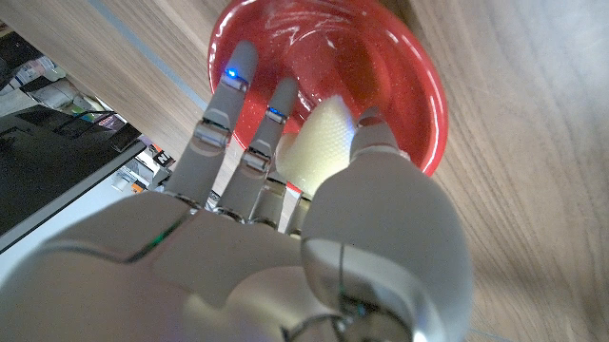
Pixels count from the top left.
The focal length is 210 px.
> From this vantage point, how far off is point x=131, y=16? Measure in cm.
Approximately 21.1cm.
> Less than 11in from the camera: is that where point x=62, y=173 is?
Nope.
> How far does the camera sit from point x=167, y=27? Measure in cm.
Approximately 20.1cm.
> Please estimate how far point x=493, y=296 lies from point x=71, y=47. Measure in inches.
Approximately 27.2in.
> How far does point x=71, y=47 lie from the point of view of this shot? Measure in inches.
Approximately 12.0in.
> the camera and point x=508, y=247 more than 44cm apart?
Nope.
